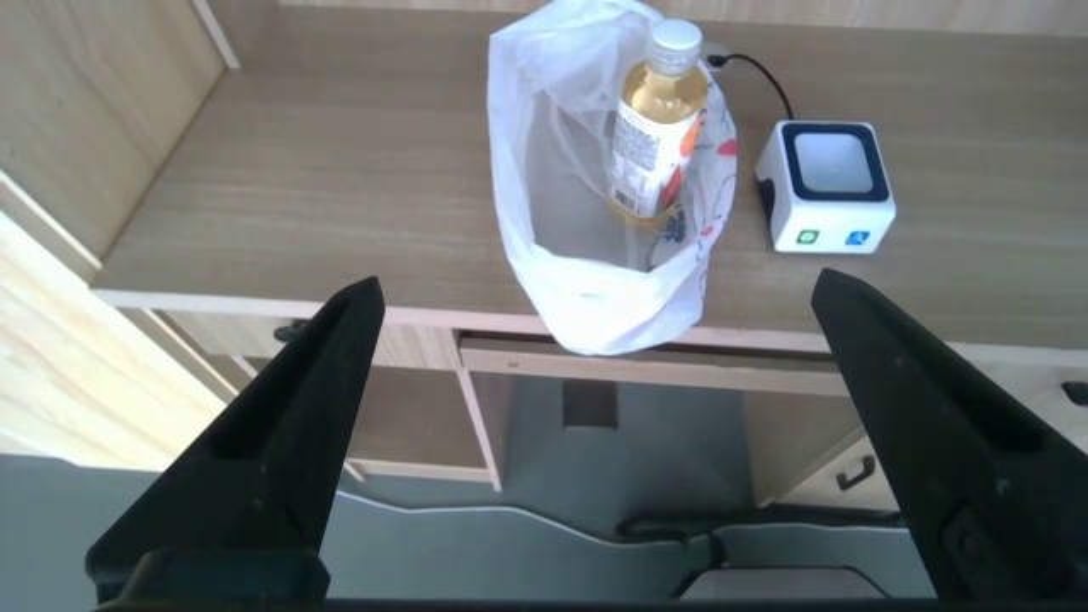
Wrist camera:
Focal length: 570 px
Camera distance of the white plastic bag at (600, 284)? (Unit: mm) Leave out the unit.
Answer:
401
